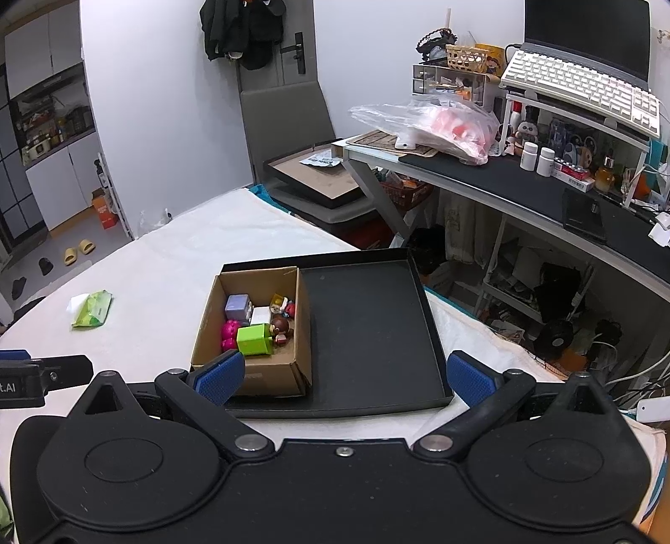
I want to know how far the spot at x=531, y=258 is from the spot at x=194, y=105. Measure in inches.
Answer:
69.4 inches
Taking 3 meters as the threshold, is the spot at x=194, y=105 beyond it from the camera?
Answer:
no
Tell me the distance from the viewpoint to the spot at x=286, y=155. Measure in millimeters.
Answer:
1053 millimeters
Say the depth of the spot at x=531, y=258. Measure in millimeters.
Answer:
802 millimeters
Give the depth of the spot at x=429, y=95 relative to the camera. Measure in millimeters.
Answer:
601 millimeters
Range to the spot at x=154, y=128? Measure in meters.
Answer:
1.375 meters
